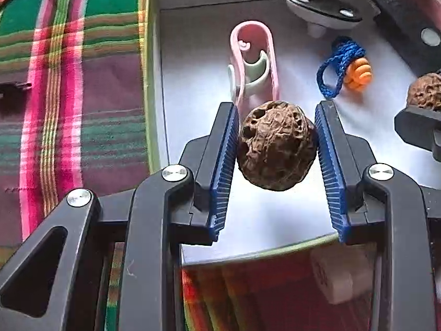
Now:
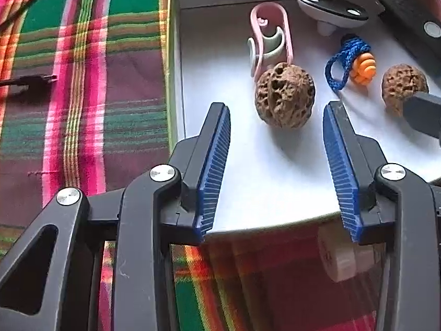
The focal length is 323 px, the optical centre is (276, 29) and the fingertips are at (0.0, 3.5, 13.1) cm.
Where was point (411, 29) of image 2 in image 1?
[408, 36]
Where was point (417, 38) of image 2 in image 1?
[413, 45]
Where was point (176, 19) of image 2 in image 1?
[155, 20]
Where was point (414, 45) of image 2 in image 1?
[408, 52]
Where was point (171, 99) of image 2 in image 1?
[150, 109]
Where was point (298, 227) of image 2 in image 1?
[292, 251]
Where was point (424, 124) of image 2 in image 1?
[416, 137]
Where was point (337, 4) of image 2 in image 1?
[328, 4]
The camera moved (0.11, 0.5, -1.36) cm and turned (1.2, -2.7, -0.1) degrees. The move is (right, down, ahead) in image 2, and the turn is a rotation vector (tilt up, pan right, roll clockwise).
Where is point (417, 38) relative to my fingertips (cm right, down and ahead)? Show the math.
Same point in image 1: (413, 45)
Lens distortion: large, but it has little effect on this depth
With the camera's turn undone = (413, 45) rotated by (-1.2, 2.7, 0.1) degrees = (431, 52)
Shift in x = 431 − 417 = 14 px
Pixels from centre = 431 − 276 = 155 px
Depth = (focal length × move right − pixels from centre × move ahead) / shift = (323 × 0.11 − 155 × (-1.36)) / 14 = (35.53 − (-210.8)) / 14 = 246.33 / 14 = 17.6 cm
Right of the camera ≈ 8.2 cm
Down from the camera ≈ 0.6 cm
Offset = (right, down, depth) − fingertips = (8.2, 0.6, 17.6) − (0.0, 3.5, 13.1) = (8.2, -2.9, 4.5) cm
Between the fingers? no
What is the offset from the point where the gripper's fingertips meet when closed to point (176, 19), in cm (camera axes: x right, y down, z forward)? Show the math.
Same point in image 1: (155, 20)
Lens distortion: small
With the camera's turn undone = (155, 20) rotated by (-1.2, 2.7, 0.1) degrees = (172, 27)
Shift in y = 27 − 19 = 8 px, too small to triangulate
Depth ≈ 17.6 cm
Right of the camera ≈ -5.6 cm
Down from the camera ≈ -0.6 cm
Offset = (right, down, depth) − fingertips = (-5.6, -0.6, 17.6) − (0.0, 3.5, 13.1) = (-5.6, -4.1, 4.5) cm
Between the fingers? no
